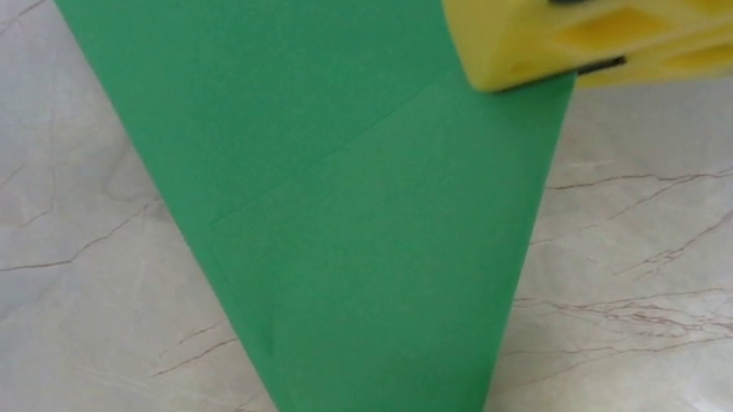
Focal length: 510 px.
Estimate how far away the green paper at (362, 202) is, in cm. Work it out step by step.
Physical span ≈ 8.1 cm
Opposite edges: (213, 284), (570, 89)
Apparent span = √((570 − 213)² + (284 − 89)²) = 407 px
Distance = focal length × physical span / apparent span = 510 × 8.1 / 407 = 10.1 cm
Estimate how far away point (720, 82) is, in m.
0.11
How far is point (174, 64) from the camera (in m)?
0.11
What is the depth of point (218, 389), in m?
0.11
